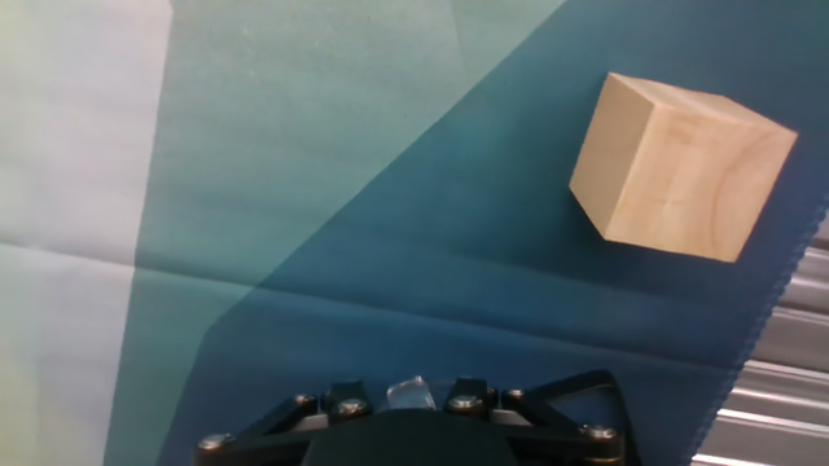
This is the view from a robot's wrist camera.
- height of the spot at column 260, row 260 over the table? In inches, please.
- 0.0in
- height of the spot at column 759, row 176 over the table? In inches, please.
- 2.4in
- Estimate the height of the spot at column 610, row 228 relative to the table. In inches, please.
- 2.4in
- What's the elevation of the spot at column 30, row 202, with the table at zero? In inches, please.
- 0.0in
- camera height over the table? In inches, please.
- 10.8in
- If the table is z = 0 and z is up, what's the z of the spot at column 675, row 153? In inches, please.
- 2.3in
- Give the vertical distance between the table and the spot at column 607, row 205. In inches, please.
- 2.0in
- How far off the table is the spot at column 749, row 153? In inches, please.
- 2.3in
